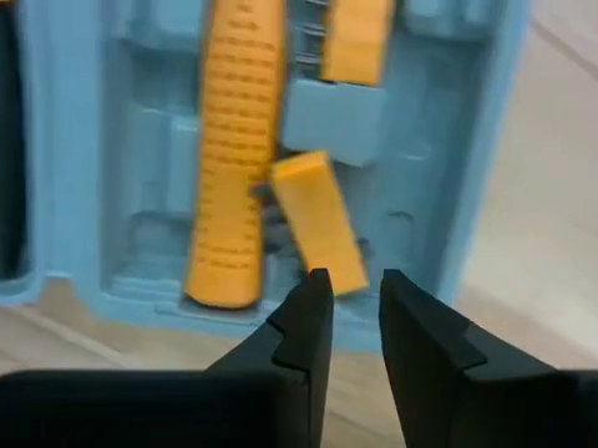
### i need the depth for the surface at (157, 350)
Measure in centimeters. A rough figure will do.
Estimated at 17cm.

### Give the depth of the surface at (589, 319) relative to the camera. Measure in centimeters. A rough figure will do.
It's 15cm away.

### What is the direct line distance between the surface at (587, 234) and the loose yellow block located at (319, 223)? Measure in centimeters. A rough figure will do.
That's roughly 10cm.

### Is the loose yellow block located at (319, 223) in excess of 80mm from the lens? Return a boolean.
True

